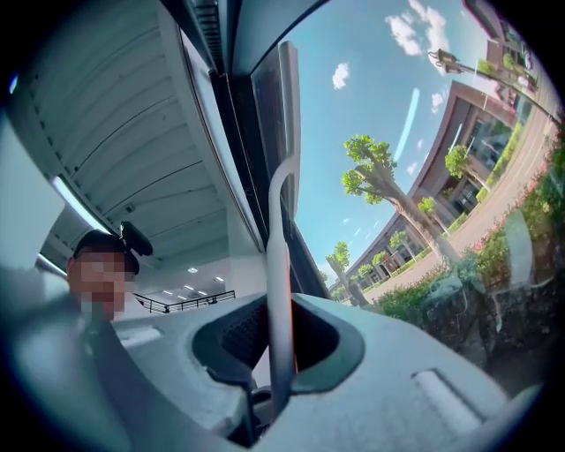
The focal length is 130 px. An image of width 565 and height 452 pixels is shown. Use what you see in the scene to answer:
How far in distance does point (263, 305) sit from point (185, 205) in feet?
6.017

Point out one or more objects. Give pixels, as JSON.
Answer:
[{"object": "blade", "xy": [287, 97]}, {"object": "handle", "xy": [277, 266]}]

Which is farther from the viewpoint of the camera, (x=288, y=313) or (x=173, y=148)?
(x=173, y=148)

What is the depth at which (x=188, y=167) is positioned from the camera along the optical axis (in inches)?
44.31

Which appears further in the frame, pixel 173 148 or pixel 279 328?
pixel 173 148

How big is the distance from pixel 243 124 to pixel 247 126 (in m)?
0.015

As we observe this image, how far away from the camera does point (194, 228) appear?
173.4 centimetres

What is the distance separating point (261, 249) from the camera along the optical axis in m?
0.791

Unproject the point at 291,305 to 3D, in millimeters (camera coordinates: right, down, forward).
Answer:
(5, 57, 89)

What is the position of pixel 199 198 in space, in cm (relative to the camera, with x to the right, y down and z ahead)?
(-101.6, -36.0, 143.2)

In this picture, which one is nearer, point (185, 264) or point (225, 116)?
point (225, 116)

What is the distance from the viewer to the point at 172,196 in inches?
50.00

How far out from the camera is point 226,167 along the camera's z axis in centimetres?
37.9

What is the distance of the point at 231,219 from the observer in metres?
1.006

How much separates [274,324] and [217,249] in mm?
2359

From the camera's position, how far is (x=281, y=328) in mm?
77

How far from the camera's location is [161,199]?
1234mm

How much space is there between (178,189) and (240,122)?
1451mm
